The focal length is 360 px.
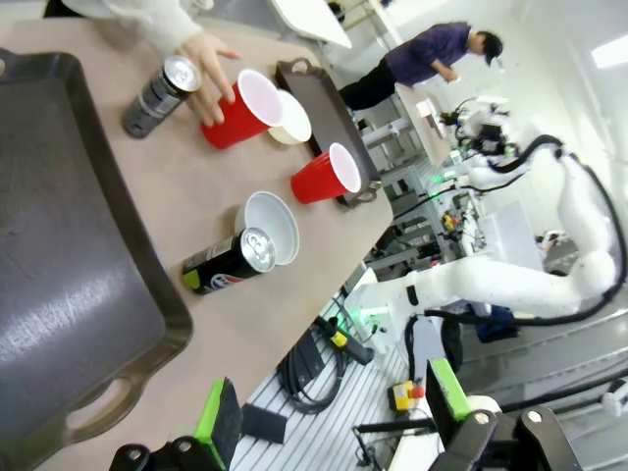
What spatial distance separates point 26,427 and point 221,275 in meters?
0.265

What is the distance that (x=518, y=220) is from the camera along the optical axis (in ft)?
7.217

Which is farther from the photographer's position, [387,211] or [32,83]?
[387,211]

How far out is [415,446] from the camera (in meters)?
0.883

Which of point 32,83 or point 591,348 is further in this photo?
point 591,348

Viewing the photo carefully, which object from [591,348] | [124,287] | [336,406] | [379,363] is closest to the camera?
[124,287]

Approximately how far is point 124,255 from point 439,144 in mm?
2362

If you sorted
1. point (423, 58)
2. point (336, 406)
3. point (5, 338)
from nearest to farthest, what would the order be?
1. point (5, 338)
2. point (336, 406)
3. point (423, 58)

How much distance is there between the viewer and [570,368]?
313.4 centimetres

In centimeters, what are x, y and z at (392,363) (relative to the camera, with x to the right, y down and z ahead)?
(27.8, 39.2, 109.4)

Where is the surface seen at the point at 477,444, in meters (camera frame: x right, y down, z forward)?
(0.043, 0.051, 0.073)

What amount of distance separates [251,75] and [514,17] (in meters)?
4.021

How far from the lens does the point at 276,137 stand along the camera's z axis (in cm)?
66.6

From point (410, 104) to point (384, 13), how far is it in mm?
1853

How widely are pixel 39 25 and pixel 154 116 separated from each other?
0.233 metres

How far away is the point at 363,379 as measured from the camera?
3.092 ft

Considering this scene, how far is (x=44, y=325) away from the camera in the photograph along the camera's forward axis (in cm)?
26.6

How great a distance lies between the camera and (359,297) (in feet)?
3.394

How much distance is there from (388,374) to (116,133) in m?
1.003

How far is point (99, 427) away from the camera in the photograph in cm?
25.5

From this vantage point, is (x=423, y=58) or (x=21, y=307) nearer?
(x=21, y=307)

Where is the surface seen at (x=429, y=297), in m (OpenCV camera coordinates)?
(0.330, 0.147, 0.911)

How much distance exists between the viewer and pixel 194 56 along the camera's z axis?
411mm
